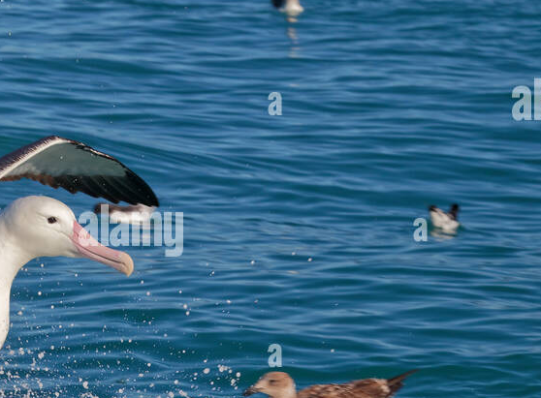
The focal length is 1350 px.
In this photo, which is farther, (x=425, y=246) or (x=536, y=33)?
(x=536, y=33)

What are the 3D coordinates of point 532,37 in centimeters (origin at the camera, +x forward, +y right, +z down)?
(3017, 563, -348)

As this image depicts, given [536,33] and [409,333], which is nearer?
[409,333]

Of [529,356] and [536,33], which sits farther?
[536,33]

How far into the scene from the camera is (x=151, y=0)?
32.5m

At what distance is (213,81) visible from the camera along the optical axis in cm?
2420

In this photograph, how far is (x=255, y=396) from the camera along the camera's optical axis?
38.1ft

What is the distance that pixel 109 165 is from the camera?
10.9 meters

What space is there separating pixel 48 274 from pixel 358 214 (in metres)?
4.29

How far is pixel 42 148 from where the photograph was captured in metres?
10.1

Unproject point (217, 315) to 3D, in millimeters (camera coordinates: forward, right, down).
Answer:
(13388, -522, 1154)

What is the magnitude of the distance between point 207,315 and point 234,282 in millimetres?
1010

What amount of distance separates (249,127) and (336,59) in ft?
21.4

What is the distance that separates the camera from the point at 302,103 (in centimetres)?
2287

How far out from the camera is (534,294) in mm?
14403

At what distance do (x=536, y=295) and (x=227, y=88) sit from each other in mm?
10446

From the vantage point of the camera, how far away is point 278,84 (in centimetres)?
2425

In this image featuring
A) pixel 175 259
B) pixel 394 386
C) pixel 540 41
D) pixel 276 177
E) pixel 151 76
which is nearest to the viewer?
pixel 394 386

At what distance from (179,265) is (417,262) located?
2663mm

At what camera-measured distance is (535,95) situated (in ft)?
78.3

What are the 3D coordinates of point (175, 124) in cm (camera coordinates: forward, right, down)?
(2065, -146, -114)

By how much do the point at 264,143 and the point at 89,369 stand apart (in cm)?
840

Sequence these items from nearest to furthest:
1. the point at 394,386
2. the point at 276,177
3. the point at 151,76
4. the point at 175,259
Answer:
1. the point at 394,386
2. the point at 175,259
3. the point at 276,177
4. the point at 151,76
